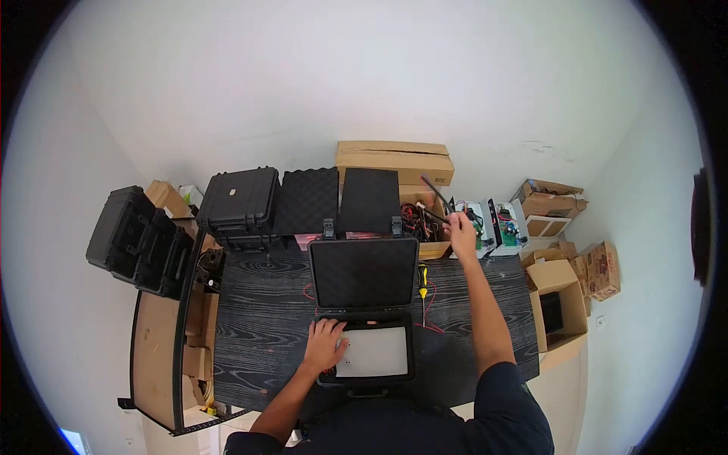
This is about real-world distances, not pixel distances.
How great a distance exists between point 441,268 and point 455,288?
9.4 centimetres

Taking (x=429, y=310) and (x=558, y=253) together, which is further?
(x=558, y=253)

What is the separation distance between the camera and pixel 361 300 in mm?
612

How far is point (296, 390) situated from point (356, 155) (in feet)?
3.162

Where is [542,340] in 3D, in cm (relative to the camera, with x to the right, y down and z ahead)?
(74.1, 44.7, 60.3)

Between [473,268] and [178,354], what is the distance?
94.9 centimetres

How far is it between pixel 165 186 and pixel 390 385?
4.978 ft

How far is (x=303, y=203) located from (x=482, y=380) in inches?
26.68

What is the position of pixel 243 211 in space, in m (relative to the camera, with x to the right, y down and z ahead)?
(-0.332, -0.046, 0.641)

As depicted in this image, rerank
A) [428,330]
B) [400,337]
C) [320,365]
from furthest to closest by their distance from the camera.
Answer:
1. [428,330]
2. [400,337]
3. [320,365]

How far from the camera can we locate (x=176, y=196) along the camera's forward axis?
1169 millimetres

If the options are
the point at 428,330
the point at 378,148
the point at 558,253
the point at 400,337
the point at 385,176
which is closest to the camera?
the point at 400,337

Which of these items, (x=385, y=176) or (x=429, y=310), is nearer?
(x=429, y=310)

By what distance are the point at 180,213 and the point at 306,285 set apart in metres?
1.148

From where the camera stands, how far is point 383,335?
1.983 ft

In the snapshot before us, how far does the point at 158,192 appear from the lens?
1023 millimetres

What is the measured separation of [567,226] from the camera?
138.8 centimetres

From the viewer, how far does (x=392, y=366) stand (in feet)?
1.840

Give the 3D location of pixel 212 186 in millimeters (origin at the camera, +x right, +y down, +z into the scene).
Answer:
(-494, -140, 693)

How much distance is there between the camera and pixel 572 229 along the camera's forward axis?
4.578ft

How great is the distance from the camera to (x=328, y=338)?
57.1 cm

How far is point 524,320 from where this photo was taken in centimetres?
66.2
